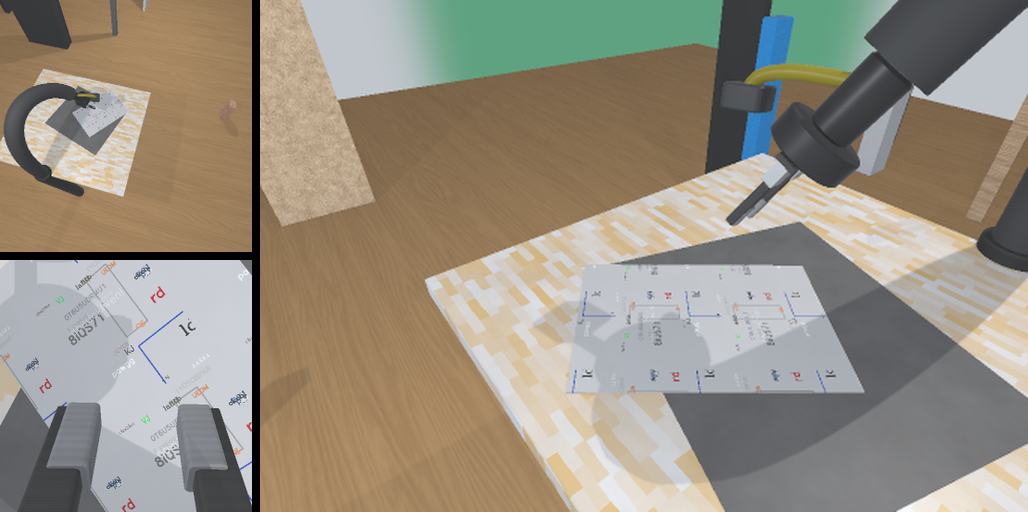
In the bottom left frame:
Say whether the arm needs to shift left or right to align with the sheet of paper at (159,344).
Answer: Right.
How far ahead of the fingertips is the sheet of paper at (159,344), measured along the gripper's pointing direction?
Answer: Approx. 12.9 cm.
